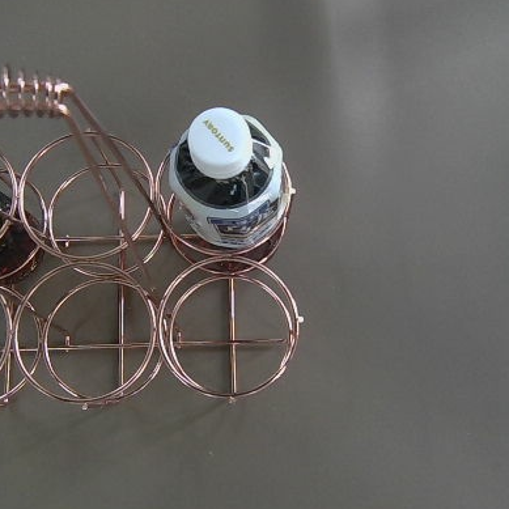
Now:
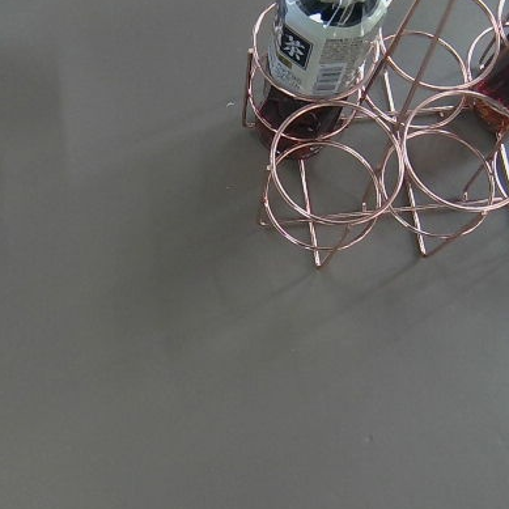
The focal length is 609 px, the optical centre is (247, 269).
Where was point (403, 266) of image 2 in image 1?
[97, 408]
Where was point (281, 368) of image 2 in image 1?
out of view
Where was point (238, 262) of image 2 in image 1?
out of view
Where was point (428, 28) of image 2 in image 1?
hidden
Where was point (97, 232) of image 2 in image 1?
out of view
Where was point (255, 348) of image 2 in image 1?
out of view
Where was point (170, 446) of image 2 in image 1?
out of view
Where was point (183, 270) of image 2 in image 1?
out of view
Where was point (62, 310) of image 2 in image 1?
out of view
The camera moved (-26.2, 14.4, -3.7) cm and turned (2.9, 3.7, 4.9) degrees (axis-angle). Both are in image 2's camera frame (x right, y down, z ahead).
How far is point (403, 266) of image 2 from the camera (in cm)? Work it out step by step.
In image 1: (97, 408)
Lens distortion: small
Corrected for the turn = (97, 408) rotated by (-2.9, -3.7, -4.9) degrees = (66, 458)
Parallax in x = 66 − 403 = -337 px
Pixels from centre = 66 − 247 = -181 px
Depth = (focal length × move right − pixels from centre × move ahead) / parallax = (609 × (-26.2) − (-181) × (-3.7)) / (-337) = (-15955.8 − 669.7) / (-337) = -16625.5 / (-337) = 49.3 cm
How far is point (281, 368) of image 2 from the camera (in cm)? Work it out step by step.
In image 1: out of view, so can't triangulate
Depth ≈ 46.8 cm
